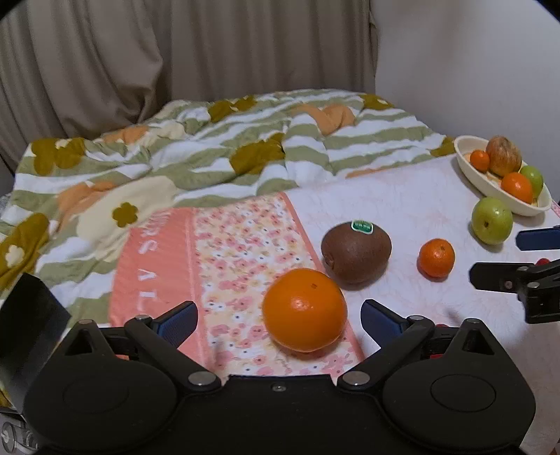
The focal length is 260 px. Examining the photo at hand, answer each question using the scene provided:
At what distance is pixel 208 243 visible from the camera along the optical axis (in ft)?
0.84

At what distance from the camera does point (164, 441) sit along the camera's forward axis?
0.04 metres

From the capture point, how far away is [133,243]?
252 mm

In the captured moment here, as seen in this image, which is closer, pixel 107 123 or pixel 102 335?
pixel 102 335

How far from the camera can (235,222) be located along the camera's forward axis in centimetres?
27.2

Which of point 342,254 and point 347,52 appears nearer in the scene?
point 342,254

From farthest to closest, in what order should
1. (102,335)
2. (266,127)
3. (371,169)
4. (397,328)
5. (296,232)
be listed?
(266,127) → (371,169) → (296,232) → (397,328) → (102,335)

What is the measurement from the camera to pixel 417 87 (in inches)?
36.56

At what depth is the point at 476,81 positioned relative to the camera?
0.62m

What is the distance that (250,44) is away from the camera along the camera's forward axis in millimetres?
1003

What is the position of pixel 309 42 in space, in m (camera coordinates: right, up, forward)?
(0.155, 1.052, 1.057)

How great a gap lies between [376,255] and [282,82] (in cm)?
133.9

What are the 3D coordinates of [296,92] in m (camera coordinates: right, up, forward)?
(0.083, 0.741, 1.123)

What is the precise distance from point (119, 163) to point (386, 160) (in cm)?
79.9

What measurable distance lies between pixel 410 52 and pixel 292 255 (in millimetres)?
1238

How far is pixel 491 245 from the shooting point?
23.0 centimetres

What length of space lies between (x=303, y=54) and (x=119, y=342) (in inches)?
58.05

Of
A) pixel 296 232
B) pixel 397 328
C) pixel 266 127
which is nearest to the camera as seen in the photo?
pixel 397 328

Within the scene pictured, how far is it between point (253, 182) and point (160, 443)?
2.021ft

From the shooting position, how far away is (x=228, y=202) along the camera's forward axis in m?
0.58

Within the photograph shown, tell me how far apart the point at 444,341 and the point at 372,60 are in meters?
1.51

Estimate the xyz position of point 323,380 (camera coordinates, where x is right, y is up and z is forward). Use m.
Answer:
(0.011, -0.036, 0.062)

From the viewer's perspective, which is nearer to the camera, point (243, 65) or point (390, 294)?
point (390, 294)
